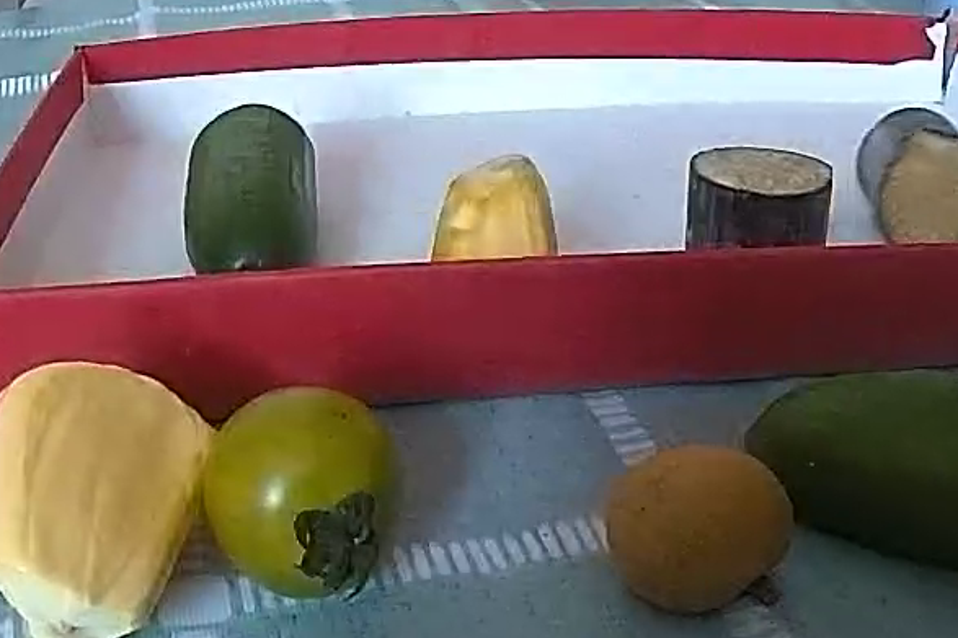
If the aim is to nudge the small brown fruit located at <694, 522> so it ends up further from the yellow chunk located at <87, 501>, should the gripper contact the small brown fruit located at <694, 522> on its right or left side from the camera's perspective? Left.
If the photo is flipped horizontally, on which side of the yellow chunk would the small brown fruit located at <694, 522> appear: left or right? Left.
